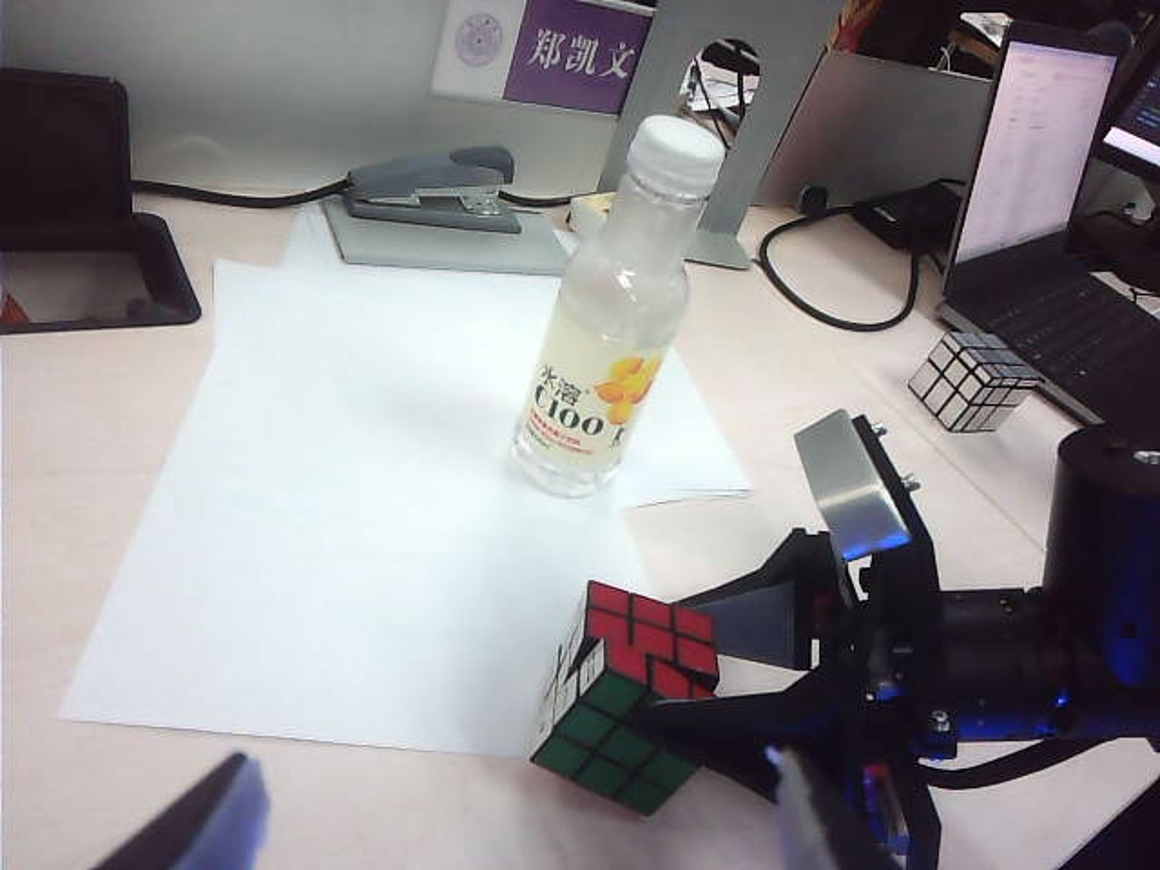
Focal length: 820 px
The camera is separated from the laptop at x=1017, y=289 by 89 centimetres.
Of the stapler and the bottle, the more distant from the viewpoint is the stapler.
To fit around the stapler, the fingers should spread 5 centimetres.
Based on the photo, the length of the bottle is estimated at 21 centimetres.
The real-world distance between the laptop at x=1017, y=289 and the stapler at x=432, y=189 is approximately 64 centimetres.
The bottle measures 6 centimetres across.
